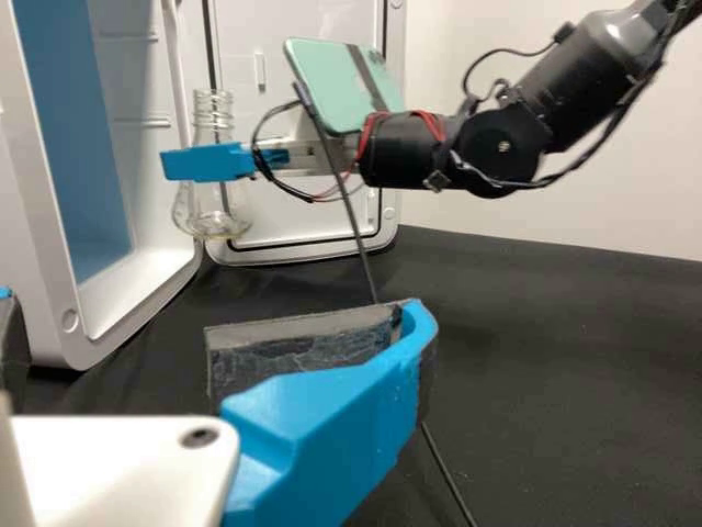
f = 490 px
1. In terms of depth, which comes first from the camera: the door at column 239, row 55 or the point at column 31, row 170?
The point at column 31, row 170.
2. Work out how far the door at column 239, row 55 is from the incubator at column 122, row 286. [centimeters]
28.8 centimetres.
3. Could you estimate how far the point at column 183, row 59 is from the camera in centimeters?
54.3 centimetres.
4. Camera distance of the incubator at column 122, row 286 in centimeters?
53.2 centimetres.
